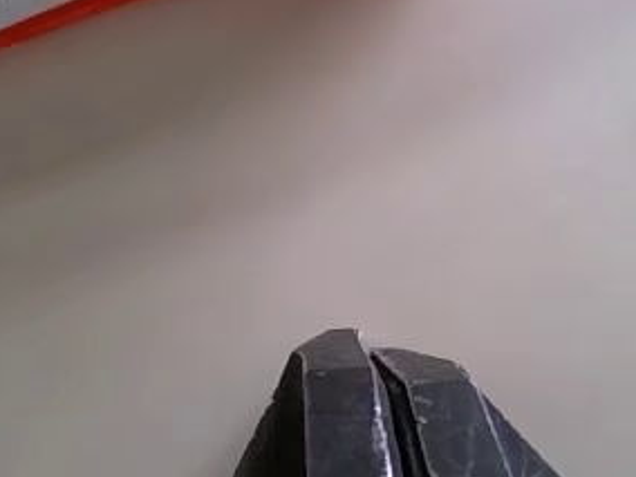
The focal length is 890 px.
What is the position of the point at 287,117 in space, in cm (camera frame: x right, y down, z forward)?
(-0.4, -1.7, 13.2)

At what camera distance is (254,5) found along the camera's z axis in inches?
5.54

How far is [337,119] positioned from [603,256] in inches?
1.71

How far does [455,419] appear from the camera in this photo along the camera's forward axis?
7.4cm

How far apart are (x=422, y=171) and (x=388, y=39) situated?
0.99 inches

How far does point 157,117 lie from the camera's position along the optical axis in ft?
0.41

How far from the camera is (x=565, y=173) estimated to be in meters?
0.14

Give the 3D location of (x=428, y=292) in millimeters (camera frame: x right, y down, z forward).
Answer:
(15, 7, 120)

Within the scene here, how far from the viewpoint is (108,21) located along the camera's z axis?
132 millimetres

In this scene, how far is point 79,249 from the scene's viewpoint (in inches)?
4.46

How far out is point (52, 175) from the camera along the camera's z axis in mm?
119

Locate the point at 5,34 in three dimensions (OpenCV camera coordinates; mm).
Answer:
(-42, -27, 122)

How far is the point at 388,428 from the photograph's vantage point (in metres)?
0.07

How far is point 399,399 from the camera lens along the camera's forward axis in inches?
3.05
